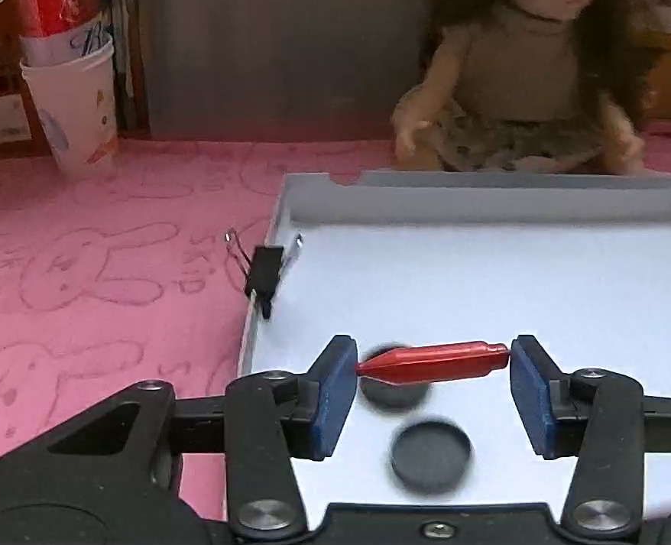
<question>Does the red peg near x=437, y=364 or the doll near x=535, y=51 sit farther from the camera?</question>
<answer>Ranking the red peg near x=437, y=364 and the doll near x=535, y=51 by depth, the farther comes out as the doll.</answer>
<question>I need to know: is the white tray near x=542, y=277 nearer the camera than pixel x=473, y=72 is?</question>
<answer>Yes</answer>
<question>Given pixel x=167, y=178 and pixel x=115, y=356, return the one closer to the camera.</question>
<answer>When pixel x=167, y=178 and pixel x=115, y=356 are compared by distance to the camera, the closer is pixel x=115, y=356.</answer>
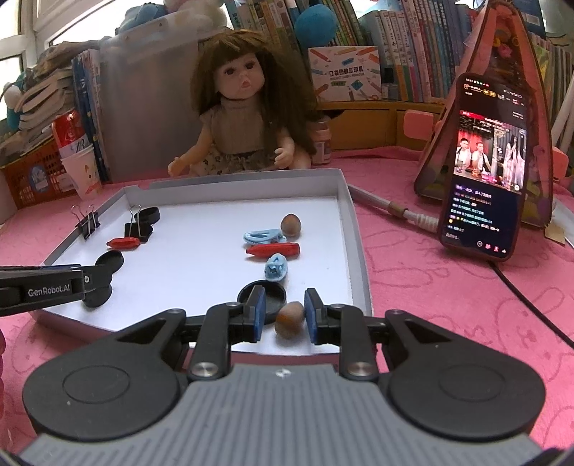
<question>Does the brown nut near x=290, y=319 or the red capsule near x=274, y=250 sit farther from the camera?</question>
<answer>Ranking the brown nut near x=290, y=319 and the red capsule near x=274, y=250 by depth, the farther comes out as the red capsule.</answer>
<question>I need to know: is the black cap near x=274, y=294 nearer the camera than pixel x=291, y=27 is?</question>
<answer>Yes</answer>
<question>Given pixel x=155, y=252 and the phone near x=484, y=172, return the one closer to the camera.</question>
<answer>When pixel x=155, y=252 and the phone near x=484, y=172 are compared by distance to the camera, the closer is the phone near x=484, y=172.</answer>
